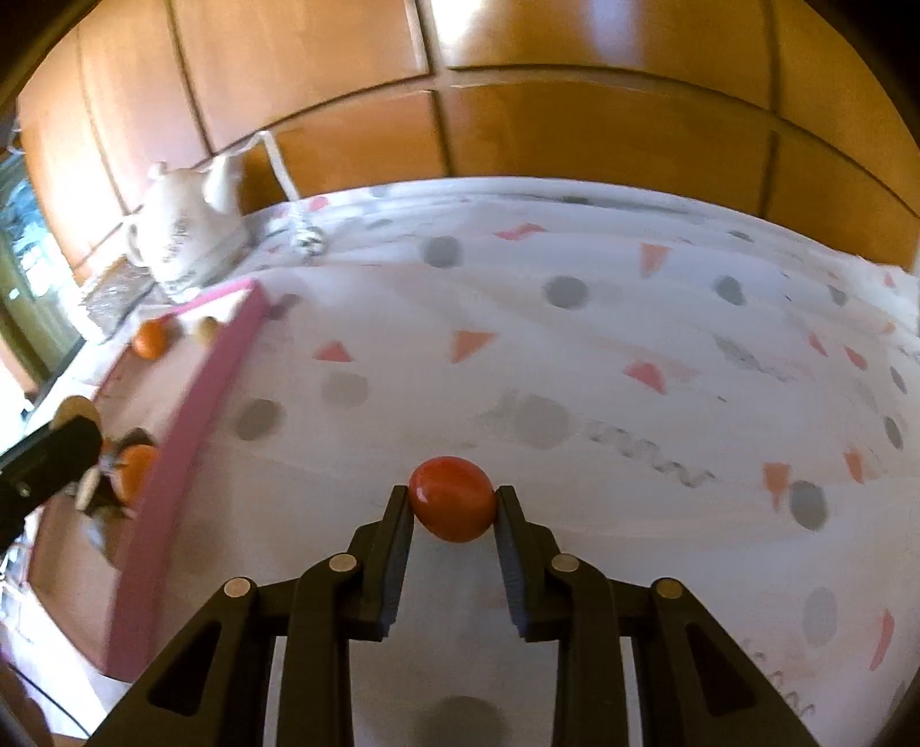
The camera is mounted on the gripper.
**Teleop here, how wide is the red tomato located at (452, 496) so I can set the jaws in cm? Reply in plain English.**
3 cm wide.

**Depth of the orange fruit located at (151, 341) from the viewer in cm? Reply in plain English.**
I'd estimate 25 cm.

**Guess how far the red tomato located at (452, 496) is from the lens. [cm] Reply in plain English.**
I'd say 11 cm.

